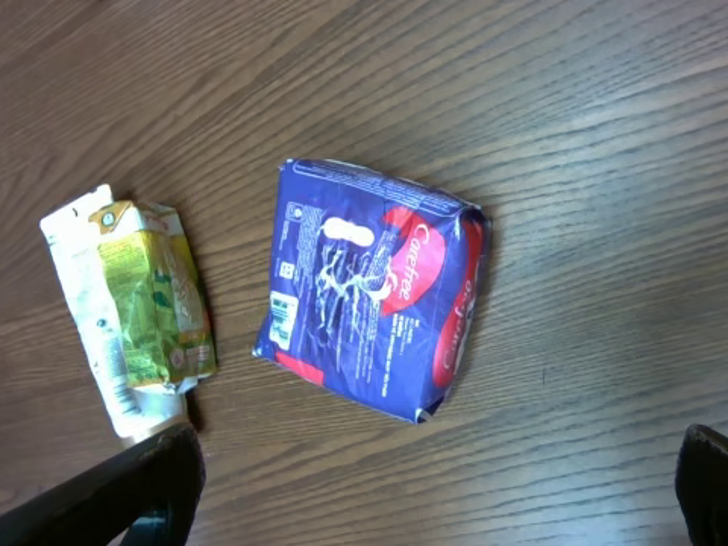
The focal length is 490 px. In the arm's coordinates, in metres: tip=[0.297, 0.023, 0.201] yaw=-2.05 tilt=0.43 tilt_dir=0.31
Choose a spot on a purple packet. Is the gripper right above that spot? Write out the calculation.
Purple packet: at (378, 237)
Spot straight below the gripper: (550, 286)
Gap right in the picture ≈ -0.084 m
Gap up in the picture ≈ 0.031 m
Picture right, in the arm's axes = (cos(yaw), sin(yaw)) = (cos(-2.05), sin(-2.05)) = (-0.461, -0.887)
Picture up, in the arm's axes = (-sin(yaw), cos(yaw)) = (0.887, -0.461)
Move = gap right · picture right + gap up · picture up = -0.084 · (-0.461, -0.887) + 0.031 · (0.887, -0.461) = (0.066, 0.060) m
Goal = tip + move = (0.297, 0.023) + (0.066, 0.060) = (0.363, 0.083) m
Distance to move = √(0.066² + 0.060²) = 0.089 m
Lined up (within 0.02 m)? 0.089 ≥ 0.02, so no
